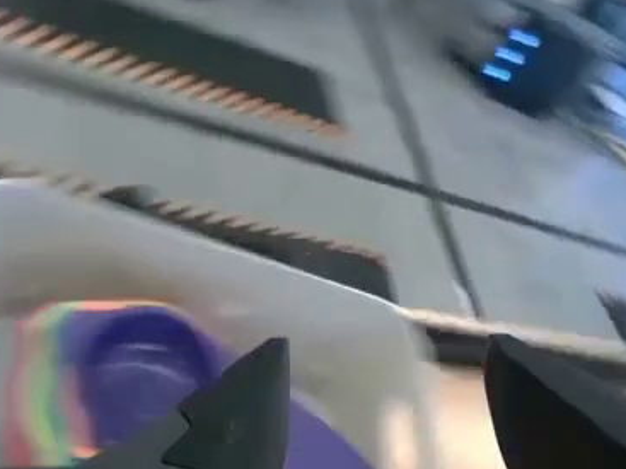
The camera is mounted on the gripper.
the basket at (43, 232) z-depth ... 0.24 metres.
more distant of the surface at (534, 297) / the surface at (481, 132) ... The surface at (481, 132).
the surface at (500, 70) depth value ... 3.32 metres.
depth of the surface at (449, 219) ... 2.22 metres.
deeper of the surface at (328, 110) and the surface at (265, 188) ... The surface at (328, 110).
the surface at (324, 121) distance to camera ... 2.34 metres.
